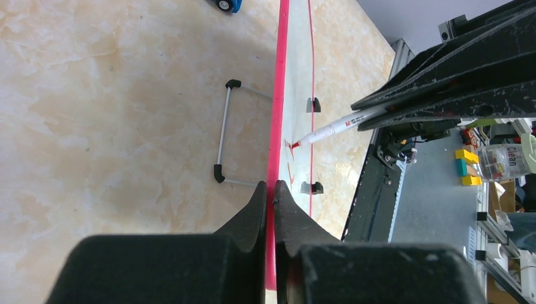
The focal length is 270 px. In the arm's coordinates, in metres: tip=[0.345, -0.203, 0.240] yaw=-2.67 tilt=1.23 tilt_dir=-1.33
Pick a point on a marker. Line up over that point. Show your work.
Marker: at (352, 120)
Where the gripper would land: (172, 212)
Error right in the picture ≈ 0.073 m
Error up in the picture ≈ 0.058 m
Picture right, in the arm's axes = (cos(yaw), sin(yaw)) = (cos(-2.67), sin(-2.67)) = (-0.891, -0.454)
Picture up, in the arm's axes = (-sin(yaw), cos(yaw)) = (0.454, -0.891)
Move = error right · picture right + error up · picture up = 0.073 · (-0.891, -0.454) + 0.058 · (0.454, -0.891) = (-0.039, -0.085) m
New position = tip + move = (0.345, -0.203) + (-0.039, -0.085) = (0.306, -0.288) m
Length of the move = √((-0.039)² + (-0.085)²) = 0.094 m
Lined up to begin with (within 0.02 m)? 0.094 ≥ 0.02, so no
